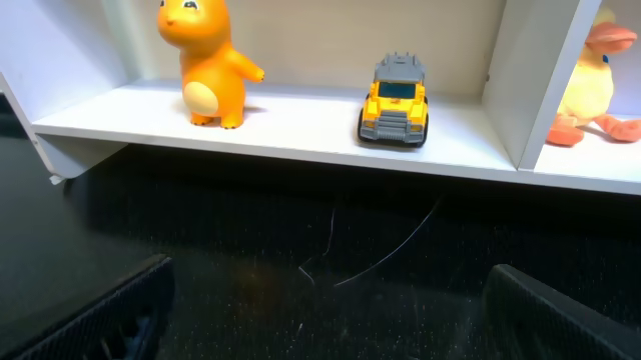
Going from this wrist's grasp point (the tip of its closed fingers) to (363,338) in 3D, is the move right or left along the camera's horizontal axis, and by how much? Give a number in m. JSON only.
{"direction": "right", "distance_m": 0.037}

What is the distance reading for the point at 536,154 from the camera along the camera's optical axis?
26.0 centimetres

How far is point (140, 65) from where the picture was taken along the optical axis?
0.533m

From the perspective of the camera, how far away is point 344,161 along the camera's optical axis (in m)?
0.305

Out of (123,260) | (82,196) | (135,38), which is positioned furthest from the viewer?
(135,38)

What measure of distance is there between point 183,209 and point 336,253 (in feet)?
0.632

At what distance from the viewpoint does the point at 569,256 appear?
306 mm

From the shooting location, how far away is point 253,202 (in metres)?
0.393

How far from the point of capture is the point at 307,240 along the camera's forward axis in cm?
33.6

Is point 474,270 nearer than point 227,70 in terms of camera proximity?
Yes

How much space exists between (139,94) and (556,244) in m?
0.548

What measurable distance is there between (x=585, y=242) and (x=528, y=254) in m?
0.066

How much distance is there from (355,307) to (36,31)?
0.477 m

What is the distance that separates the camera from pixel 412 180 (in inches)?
16.59

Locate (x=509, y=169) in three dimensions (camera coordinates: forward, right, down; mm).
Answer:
(272, 165, -9)

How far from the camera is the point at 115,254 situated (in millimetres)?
325

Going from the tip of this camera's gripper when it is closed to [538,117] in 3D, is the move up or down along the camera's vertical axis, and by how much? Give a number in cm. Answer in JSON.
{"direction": "up", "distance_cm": 8.4}

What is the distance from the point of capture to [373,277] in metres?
0.293

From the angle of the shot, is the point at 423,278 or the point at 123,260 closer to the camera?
the point at 423,278

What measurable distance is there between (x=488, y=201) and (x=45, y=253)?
487 mm

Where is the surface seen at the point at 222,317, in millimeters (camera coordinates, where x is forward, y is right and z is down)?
(261, -73, 111)

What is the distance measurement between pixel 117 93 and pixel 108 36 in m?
0.086

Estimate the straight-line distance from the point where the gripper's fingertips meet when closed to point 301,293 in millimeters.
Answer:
193

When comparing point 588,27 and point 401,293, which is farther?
point 401,293

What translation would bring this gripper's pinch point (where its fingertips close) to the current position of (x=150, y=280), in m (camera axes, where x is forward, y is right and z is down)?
(-0.001, -0.048, -0.006)

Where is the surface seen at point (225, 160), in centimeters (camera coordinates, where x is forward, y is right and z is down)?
(48.2, -13.0, -3.0)

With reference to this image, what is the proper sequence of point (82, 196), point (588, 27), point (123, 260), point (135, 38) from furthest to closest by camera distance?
point (135, 38) → point (82, 196) → point (123, 260) → point (588, 27)
